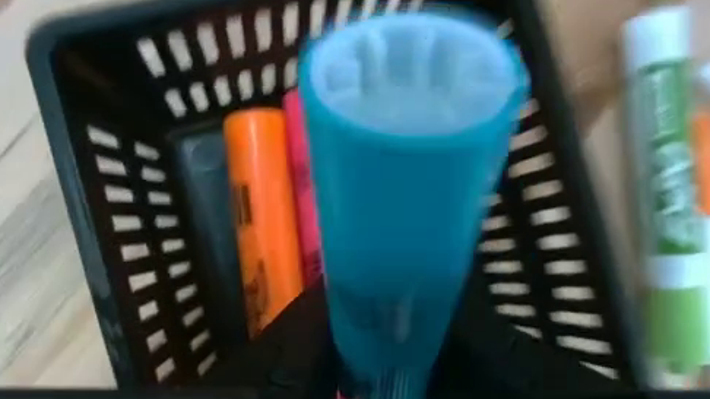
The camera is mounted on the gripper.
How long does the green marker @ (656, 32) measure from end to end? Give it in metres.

0.121 metres

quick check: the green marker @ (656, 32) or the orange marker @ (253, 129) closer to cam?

The orange marker

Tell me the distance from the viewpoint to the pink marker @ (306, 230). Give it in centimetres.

13.9 centimetres

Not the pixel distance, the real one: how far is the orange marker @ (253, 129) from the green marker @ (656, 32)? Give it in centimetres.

13.8 centimetres

